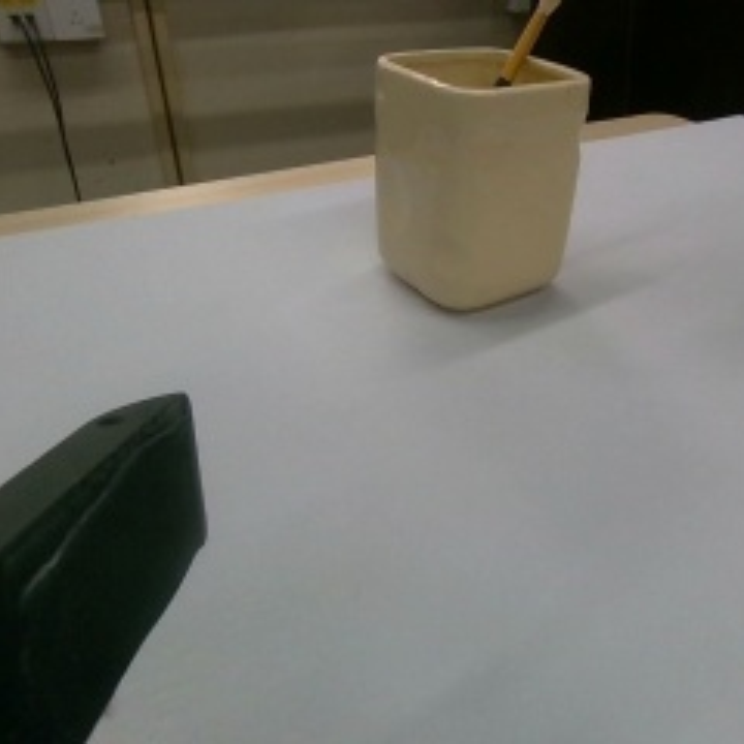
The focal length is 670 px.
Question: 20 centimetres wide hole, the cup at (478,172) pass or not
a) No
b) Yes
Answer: b

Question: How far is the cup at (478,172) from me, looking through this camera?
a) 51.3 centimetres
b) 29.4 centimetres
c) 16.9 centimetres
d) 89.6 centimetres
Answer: b

